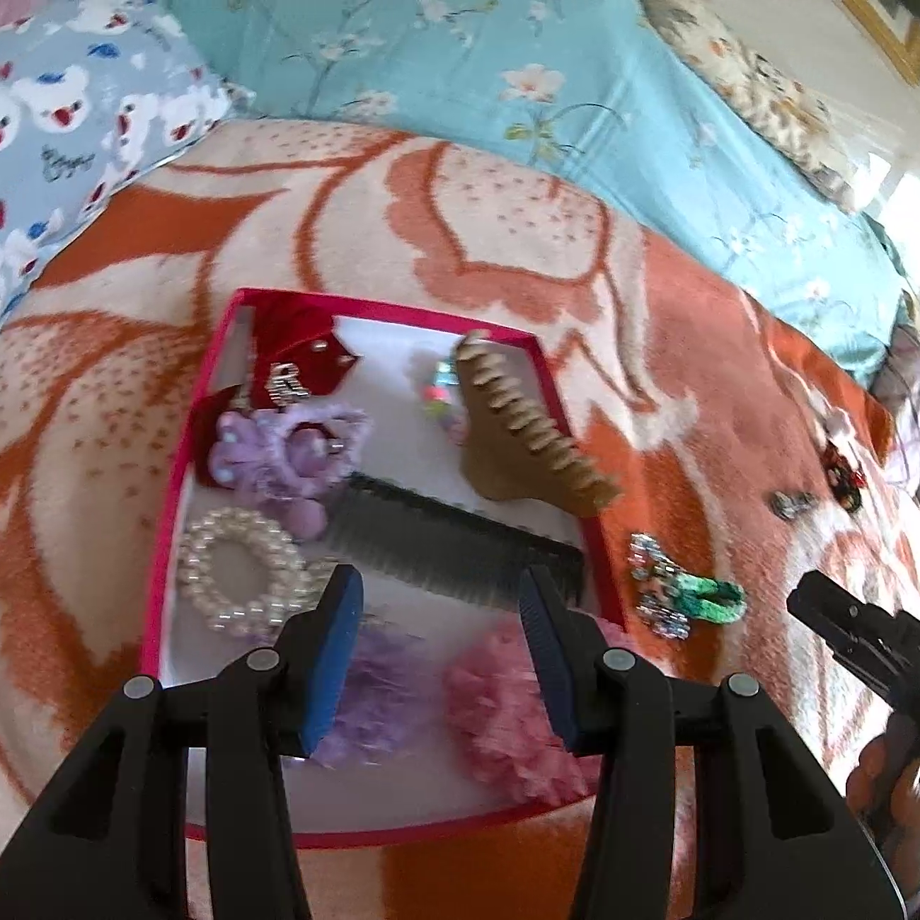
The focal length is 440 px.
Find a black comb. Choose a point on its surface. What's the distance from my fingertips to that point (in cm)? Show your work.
Where the fingertips would meet: pixel (438, 578), depth ≈ 13.1 cm
Black comb: pixel (439, 548), depth ≈ 20.8 cm
Ahead = object depth - fingertip depth = 20.8 - 13.1 = 7.7 cm
Right of the fingertips ≈ 0.0 cm
Down from the fingertips ≈ 0.5 cm
Straight-line distance = sqrt(ahead^2 + right^2 + down^2) = sqrt(7.7^2 + 0.0^2 + 0.5^2) = 7.7 cm
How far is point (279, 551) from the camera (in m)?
0.166
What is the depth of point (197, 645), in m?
0.140
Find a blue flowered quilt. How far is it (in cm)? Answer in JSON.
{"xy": [545, 107], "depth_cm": 34.8}
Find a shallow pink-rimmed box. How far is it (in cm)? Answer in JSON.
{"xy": [348, 806], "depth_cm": 13.1}
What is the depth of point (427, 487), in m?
0.233
